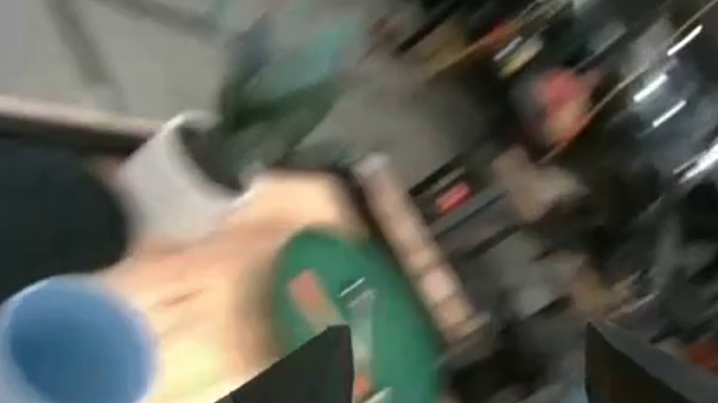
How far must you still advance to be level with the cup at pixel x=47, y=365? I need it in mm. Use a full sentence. The approach depth from the fingertips to the cup at pixel x=47, y=365 is about 159 mm.
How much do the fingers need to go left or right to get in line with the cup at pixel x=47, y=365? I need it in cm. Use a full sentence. With respect to the gripper tips, the lateral displacement of the cup at pixel x=47, y=365 is 20.6 cm left.
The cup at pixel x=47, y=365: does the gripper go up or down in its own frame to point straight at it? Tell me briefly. Move the gripper down.
